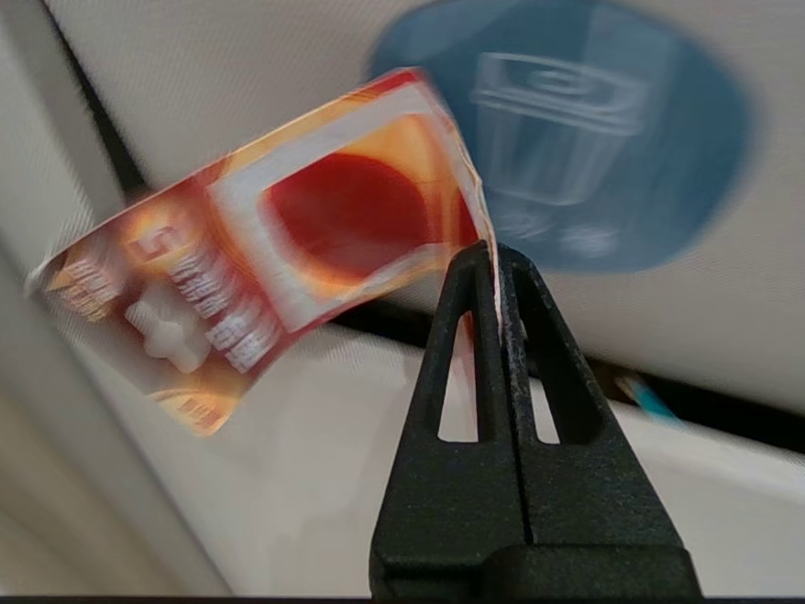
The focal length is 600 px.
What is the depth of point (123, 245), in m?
0.168
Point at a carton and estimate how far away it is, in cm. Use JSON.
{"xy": [265, 243], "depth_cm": 17.1}
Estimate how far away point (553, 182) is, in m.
0.152
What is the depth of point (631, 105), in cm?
13.1
